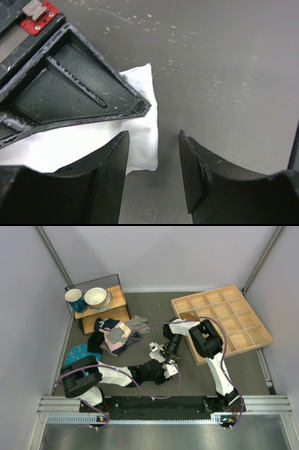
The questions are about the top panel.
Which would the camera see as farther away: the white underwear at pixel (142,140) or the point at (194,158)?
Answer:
the white underwear at pixel (142,140)
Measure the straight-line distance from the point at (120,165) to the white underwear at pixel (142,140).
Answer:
around 4 centimeters
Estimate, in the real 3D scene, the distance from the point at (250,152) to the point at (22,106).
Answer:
around 16 centimeters
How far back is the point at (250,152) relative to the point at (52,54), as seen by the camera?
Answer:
around 4 centimeters
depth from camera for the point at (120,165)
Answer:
around 11 centimeters
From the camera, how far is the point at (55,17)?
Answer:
around 10 centimeters
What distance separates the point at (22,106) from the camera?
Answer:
around 10 centimeters
